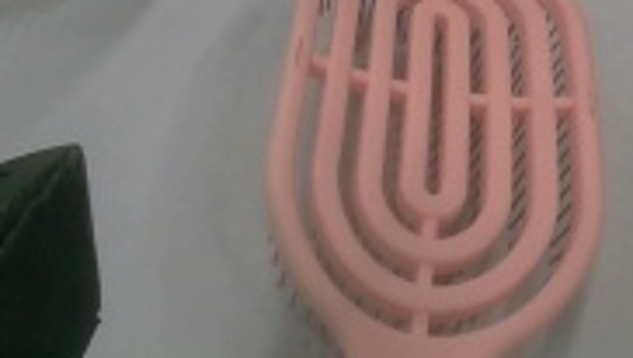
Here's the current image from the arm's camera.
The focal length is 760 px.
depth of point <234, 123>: 20 centimetres
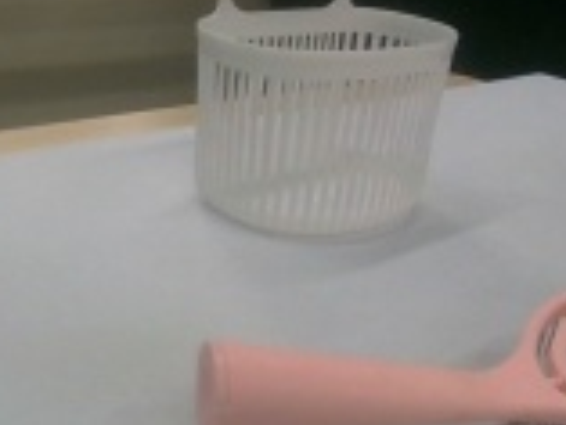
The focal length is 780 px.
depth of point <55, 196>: 40 centimetres
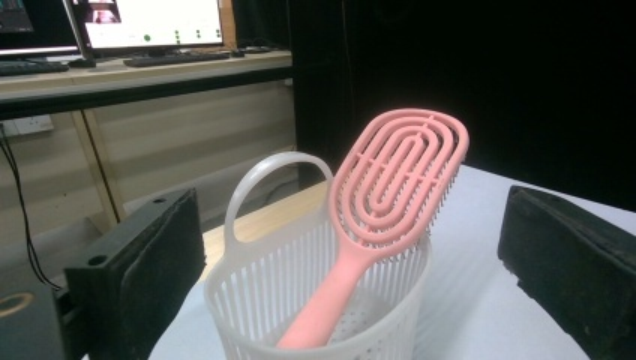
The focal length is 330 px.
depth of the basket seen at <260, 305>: 21 centimetres
